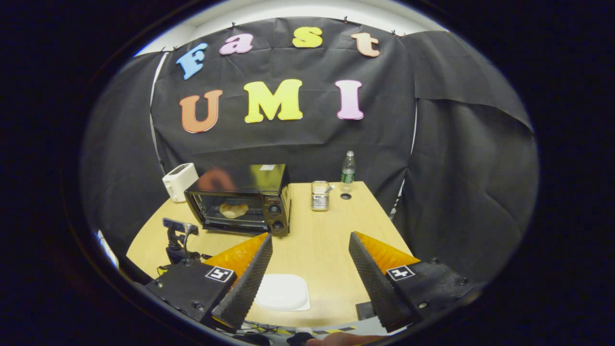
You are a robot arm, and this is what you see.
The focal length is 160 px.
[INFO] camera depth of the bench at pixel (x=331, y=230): 512 millimetres
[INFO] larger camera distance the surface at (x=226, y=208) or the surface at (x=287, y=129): The surface at (x=287, y=129)
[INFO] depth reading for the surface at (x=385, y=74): 685 millimetres
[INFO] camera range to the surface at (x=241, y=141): 856 millimetres
